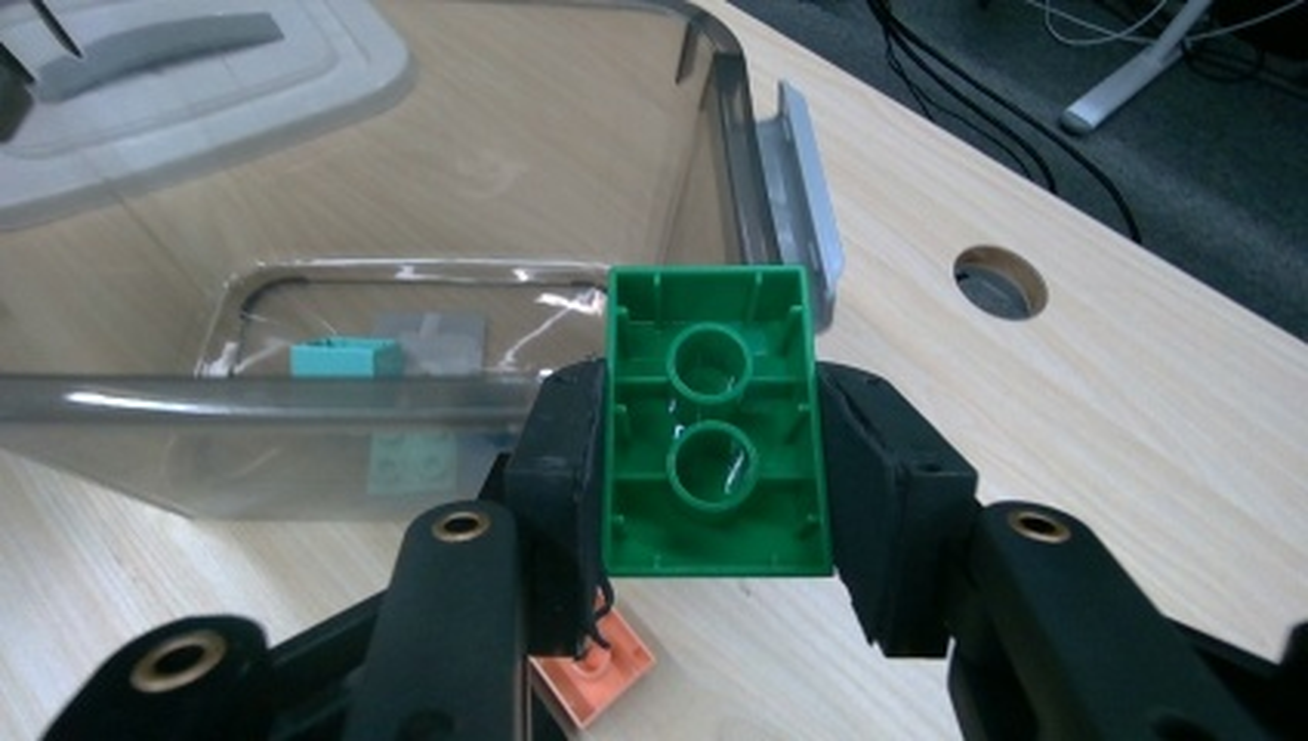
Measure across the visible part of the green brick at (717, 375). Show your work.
Actual size ≈ 4.5 cm
Opposite edges: (717, 267), (717, 575)
Size in pixels = 575 - 267 = 308 px
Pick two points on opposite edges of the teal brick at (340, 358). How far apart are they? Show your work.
Actual size ≈ 4.3 cm
Opposite edges: (291, 358), (402, 358)
Size in pixels = 402 - 291 = 111 px
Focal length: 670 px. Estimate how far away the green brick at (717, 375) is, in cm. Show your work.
Depth = focal length * actual size / size in pixels = 670 * 4.5 / 308 = 9.8 cm
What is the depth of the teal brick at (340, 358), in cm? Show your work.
Depth = focal length * actual size / size in pixels = 670 * 4.3 / 111 = 26.0 cm
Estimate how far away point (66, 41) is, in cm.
21.6
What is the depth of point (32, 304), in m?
0.218
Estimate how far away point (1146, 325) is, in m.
0.346
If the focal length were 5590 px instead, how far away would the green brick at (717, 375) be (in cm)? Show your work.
Depth = focal length * actual size / size in pixels = 5590 * 4.5 / 308 = 81.7 cm
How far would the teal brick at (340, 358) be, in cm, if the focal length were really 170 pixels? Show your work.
Depth = focal length * actual size / size in pixels = 170 * 4.3 / 111 = 6.6 cm
